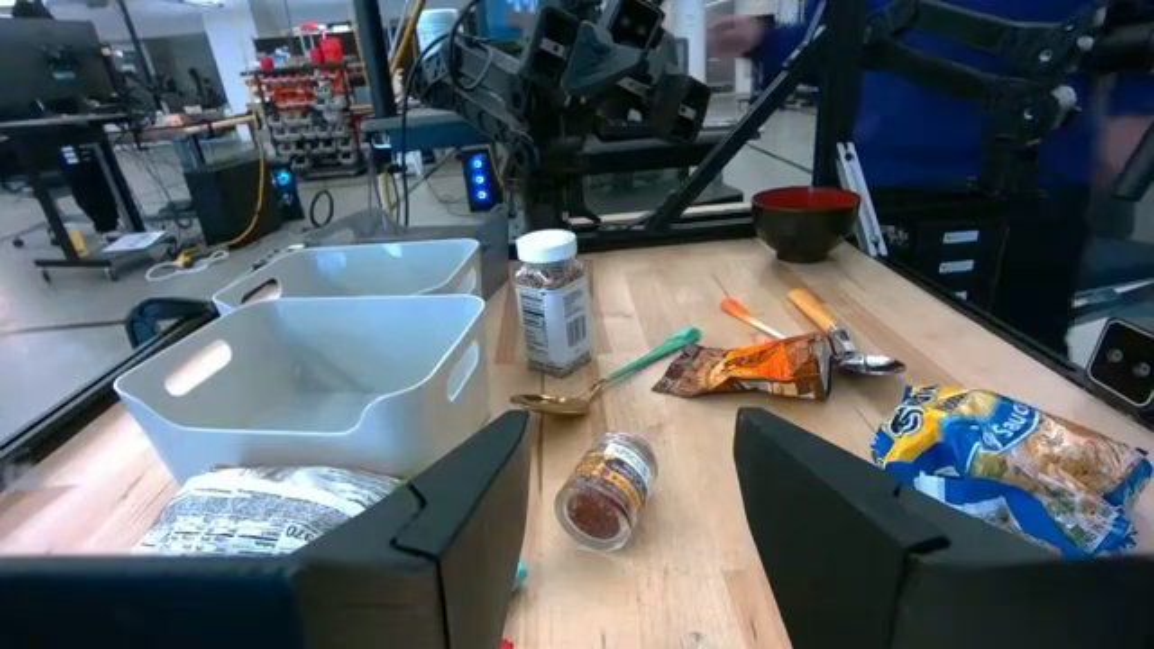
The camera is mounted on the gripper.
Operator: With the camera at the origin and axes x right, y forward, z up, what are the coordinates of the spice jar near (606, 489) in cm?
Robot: 1.2, 28.2, -7.7
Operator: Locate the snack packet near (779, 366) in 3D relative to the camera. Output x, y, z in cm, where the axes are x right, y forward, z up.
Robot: 13.3, 39.4, -2.5
